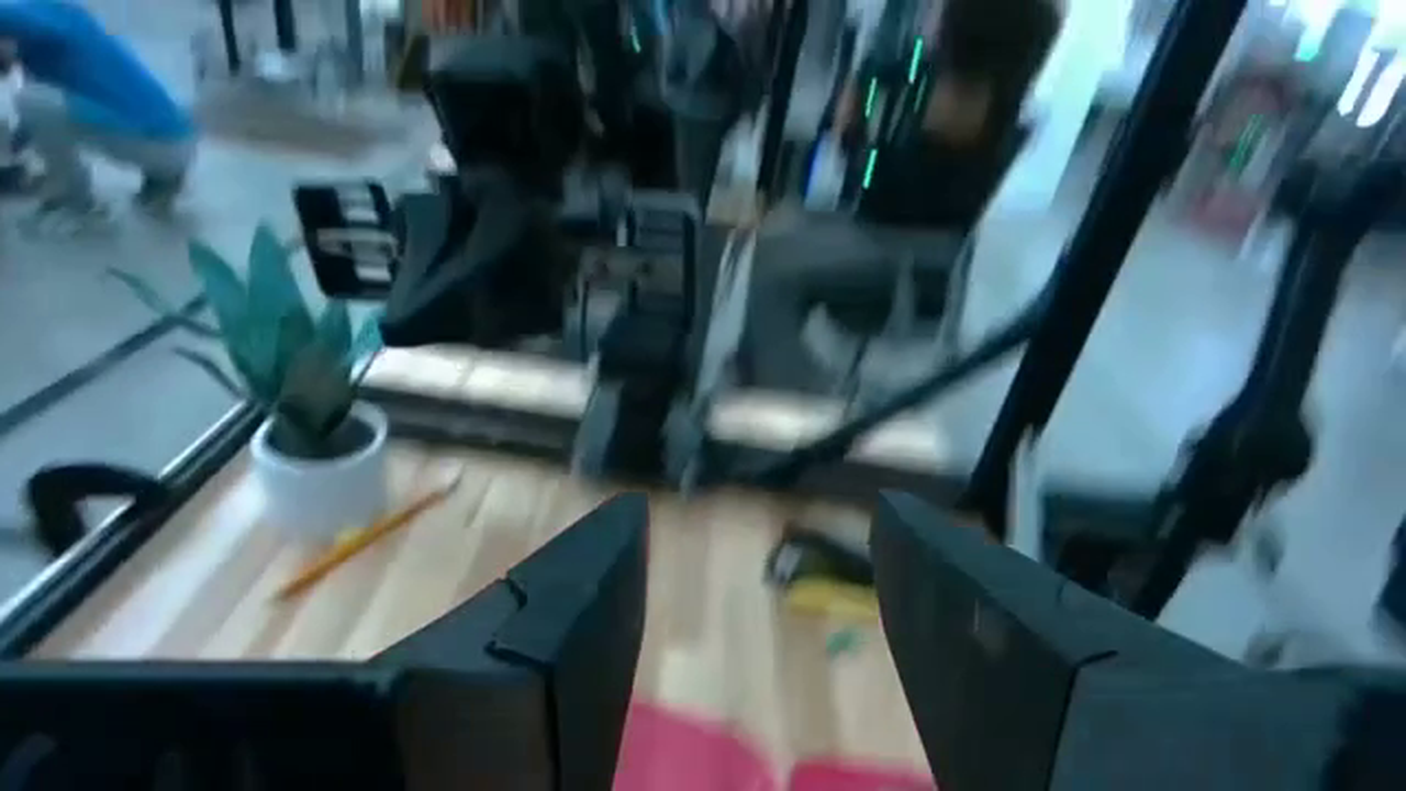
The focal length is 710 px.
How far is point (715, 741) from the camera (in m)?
0.499
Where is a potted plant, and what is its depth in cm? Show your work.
Location: (295, 352)
Edge pixels: (211, 248), (379, 512)
Apparent size = sqrt((379 - 211)^2 + (512 - 248)^2) = 313 px
Physical size ≈ 24.7 cm
Distance from the camera = focal length * physical size / apparent size = 710 * 24.7 / 313 = 56.0 cm
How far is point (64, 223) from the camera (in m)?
2.966
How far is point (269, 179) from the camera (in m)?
3.813
